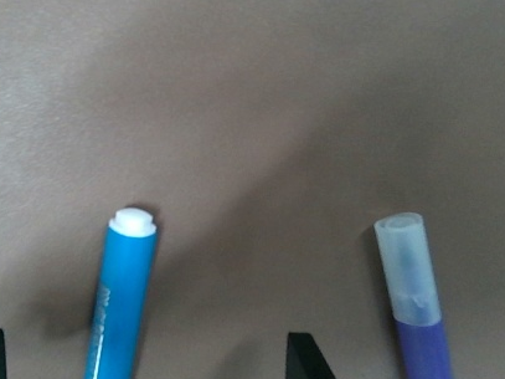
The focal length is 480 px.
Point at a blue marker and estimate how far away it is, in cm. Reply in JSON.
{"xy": [128, 252], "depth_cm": 15.7}
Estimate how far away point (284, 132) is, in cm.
16.2
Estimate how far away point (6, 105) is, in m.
0.159
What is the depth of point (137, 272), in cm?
15.9
